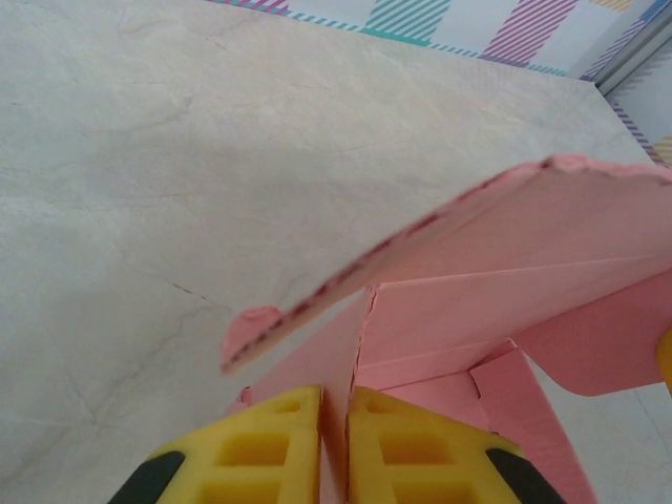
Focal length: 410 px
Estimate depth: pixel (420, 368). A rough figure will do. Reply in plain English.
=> I'd estimate 0.19 m.
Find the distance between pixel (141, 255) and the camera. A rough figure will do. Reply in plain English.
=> About 0.21 m from the camera.
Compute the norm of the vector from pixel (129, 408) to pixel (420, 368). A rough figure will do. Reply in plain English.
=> It comes to 0.13 m.
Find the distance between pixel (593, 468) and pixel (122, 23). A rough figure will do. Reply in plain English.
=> Just about 0.42 m.
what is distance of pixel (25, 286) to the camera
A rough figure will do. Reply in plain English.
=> I'd say 0.18 m.
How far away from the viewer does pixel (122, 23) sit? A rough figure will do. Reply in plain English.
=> Maybe 0.28 m.
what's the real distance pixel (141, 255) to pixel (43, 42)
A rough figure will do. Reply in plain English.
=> Roughly 0.16 m.
